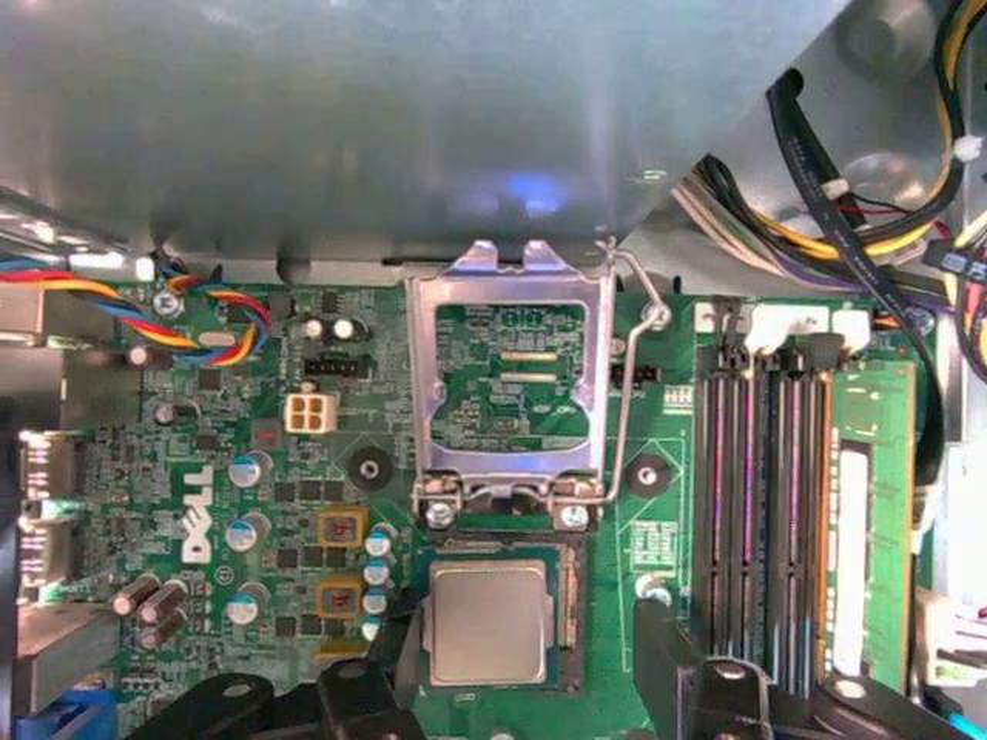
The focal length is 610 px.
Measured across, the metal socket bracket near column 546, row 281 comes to 47 mm.
